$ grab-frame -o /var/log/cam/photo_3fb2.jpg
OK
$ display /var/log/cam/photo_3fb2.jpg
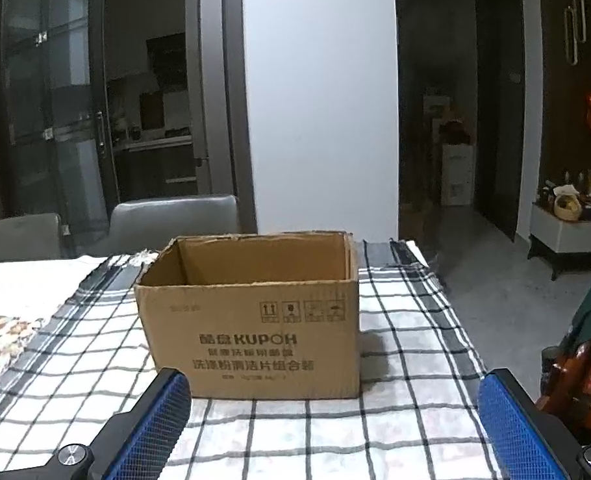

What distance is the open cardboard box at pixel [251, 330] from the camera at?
0.39 m

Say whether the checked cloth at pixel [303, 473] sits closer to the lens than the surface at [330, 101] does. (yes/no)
yes

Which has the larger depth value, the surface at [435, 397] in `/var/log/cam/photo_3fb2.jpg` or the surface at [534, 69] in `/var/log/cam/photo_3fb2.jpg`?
the surface at [534, 69] in `/var/log/cam/photo_3fb2.jpg`

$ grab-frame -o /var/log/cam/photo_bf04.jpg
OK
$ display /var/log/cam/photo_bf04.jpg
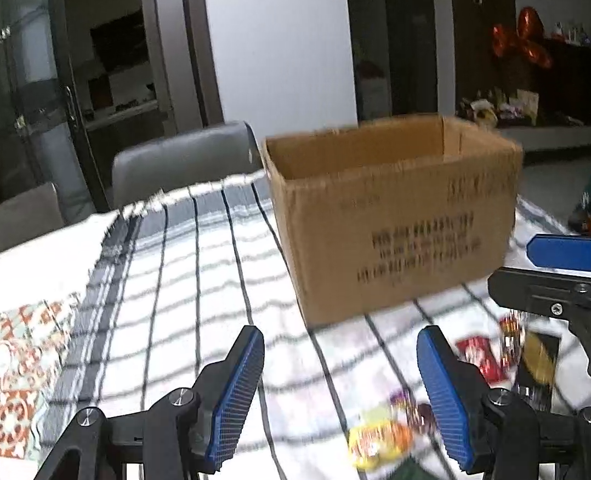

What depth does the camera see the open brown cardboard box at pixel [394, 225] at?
0.27 m

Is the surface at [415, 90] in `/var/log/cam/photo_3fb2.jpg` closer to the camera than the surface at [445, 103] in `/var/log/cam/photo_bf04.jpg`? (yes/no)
no

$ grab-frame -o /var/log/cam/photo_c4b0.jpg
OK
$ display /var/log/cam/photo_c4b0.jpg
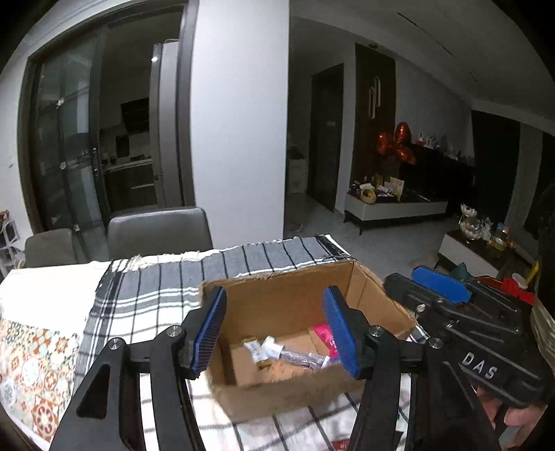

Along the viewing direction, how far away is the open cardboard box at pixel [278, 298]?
0.30 m

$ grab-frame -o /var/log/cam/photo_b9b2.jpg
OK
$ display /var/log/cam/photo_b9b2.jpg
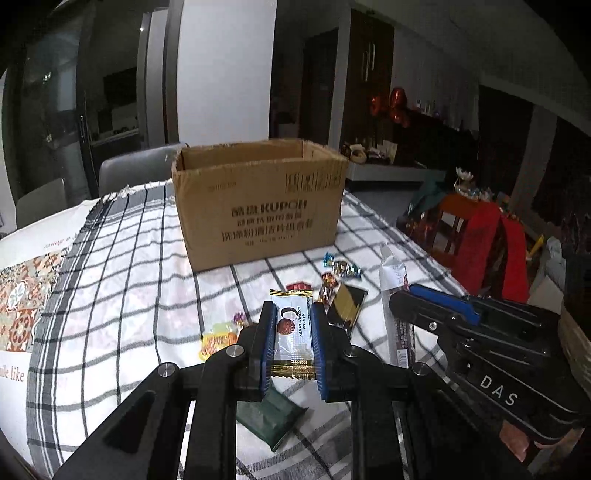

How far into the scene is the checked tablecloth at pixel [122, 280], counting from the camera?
0.28 m

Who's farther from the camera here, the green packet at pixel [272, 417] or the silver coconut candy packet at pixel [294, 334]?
the green packet

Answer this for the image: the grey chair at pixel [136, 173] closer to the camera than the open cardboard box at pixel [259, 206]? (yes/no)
no

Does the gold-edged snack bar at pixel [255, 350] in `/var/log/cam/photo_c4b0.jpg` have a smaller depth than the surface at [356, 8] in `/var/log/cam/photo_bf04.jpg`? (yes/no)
yes

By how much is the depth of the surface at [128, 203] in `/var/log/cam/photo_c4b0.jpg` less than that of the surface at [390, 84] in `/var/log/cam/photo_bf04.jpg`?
0.52 m

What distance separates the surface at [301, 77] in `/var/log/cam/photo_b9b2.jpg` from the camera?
2.80 m

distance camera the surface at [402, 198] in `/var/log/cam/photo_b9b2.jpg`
2.47 m

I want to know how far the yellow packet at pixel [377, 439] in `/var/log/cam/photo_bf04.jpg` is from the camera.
0.20 m

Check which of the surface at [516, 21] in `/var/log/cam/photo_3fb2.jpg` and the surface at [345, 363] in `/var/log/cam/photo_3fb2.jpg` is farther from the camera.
the surface at [516, 21] in `/var/log/cam/photo_3fb2.jpg`

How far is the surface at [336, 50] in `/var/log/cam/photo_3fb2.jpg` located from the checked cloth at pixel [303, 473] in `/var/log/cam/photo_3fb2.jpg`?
1.44 m

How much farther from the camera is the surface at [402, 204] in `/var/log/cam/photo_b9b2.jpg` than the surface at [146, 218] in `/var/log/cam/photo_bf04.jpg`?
1.69 m

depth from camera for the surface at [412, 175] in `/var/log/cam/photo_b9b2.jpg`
2.57 m

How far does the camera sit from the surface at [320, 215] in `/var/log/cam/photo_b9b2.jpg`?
0.33 m

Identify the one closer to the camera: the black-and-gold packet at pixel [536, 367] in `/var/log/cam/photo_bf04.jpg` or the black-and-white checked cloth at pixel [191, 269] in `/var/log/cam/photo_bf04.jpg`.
the black-and-gold packet

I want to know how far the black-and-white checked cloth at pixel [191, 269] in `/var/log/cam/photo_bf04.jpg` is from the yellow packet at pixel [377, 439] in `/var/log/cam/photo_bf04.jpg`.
0.33 m

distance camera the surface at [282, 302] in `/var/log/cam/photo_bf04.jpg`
0.36 m

